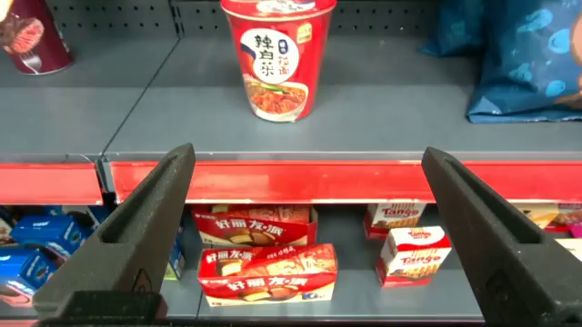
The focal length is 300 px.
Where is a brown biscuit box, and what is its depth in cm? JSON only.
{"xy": [239, 225], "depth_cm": 60.8}
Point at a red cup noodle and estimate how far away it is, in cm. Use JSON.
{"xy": [279, 27], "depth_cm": 23.7}
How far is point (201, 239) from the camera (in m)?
0.666
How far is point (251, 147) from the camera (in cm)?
28.2
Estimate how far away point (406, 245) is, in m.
0.528
